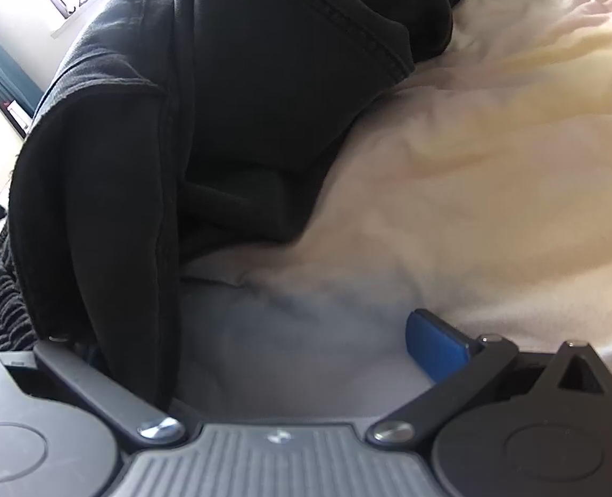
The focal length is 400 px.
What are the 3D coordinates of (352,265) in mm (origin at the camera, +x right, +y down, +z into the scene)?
(22, 8, 188)

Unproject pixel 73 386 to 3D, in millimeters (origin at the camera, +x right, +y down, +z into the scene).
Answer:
(-45, 28, 65)

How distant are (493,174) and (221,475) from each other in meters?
0.180

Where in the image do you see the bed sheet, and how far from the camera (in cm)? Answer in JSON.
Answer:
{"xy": [524, 132], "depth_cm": 18.1}

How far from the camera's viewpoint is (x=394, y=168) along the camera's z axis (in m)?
0.210

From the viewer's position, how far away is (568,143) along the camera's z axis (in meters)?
0.164

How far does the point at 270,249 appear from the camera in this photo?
21.5cm

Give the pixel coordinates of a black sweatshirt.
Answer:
(232, 79)

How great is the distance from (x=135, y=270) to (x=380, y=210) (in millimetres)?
122

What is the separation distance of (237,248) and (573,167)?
18.3cm

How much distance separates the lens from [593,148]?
0.155 metres

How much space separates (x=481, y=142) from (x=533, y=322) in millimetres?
105

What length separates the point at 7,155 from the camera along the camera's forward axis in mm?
1030

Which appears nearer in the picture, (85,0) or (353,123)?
(353,123)

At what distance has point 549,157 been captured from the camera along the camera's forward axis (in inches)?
6.54

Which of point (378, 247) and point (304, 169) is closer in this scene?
point (378, 247)

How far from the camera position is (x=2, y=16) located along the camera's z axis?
1.186 metres

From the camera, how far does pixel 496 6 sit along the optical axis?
26.0 centimetres

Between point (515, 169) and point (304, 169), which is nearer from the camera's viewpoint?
point (515, 169)
